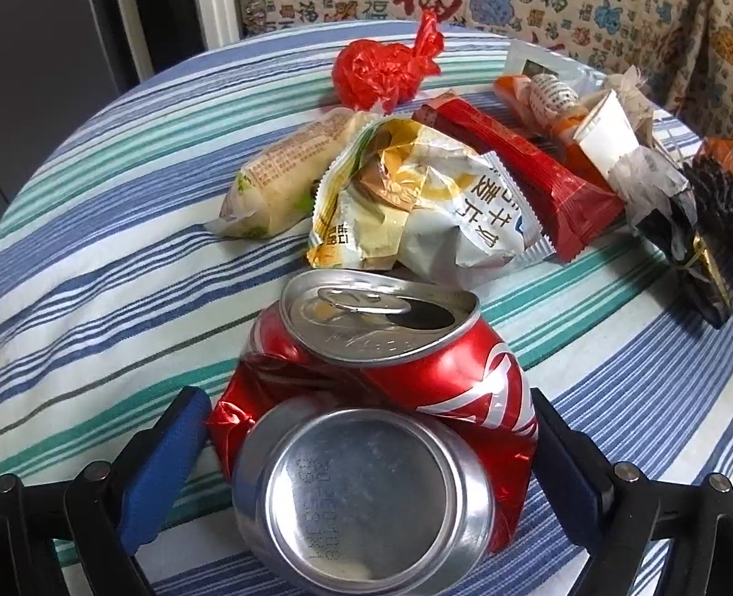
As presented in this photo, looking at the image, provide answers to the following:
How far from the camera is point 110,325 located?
0.128 metres

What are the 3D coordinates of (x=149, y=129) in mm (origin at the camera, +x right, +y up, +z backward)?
(-151, 116, -213)

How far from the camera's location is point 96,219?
0.530 ft

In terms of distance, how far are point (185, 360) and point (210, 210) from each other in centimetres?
7.7

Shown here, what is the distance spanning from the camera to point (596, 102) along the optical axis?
0.518 ft

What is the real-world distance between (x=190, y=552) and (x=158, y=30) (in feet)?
1.973

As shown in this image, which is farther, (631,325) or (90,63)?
(90,63)

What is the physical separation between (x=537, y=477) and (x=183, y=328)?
12.9cm

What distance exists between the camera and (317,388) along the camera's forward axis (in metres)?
0.091

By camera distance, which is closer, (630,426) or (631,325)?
(630,426)

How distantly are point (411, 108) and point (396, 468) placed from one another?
21.9 cm

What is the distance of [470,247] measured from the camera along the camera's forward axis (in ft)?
0.359

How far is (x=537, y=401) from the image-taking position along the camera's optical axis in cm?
9.9

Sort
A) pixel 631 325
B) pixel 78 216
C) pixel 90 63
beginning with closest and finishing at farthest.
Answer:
pixel 631 325, pixel 78 216, pixel 90 63

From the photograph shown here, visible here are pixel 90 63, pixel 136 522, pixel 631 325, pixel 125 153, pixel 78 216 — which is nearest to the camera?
pixel 136 522

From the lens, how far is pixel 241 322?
0.433ft

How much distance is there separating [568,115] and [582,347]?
0.401 ft

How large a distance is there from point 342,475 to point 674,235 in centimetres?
16.2

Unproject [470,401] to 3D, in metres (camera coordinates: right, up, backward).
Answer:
(0.022, -0.022, -0.077)

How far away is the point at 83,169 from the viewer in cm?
18.9

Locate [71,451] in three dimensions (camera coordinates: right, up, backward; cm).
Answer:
(-10.5, -5.6, -9.7)

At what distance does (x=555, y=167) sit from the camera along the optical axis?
0.148m

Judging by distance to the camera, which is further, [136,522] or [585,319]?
[585,319]
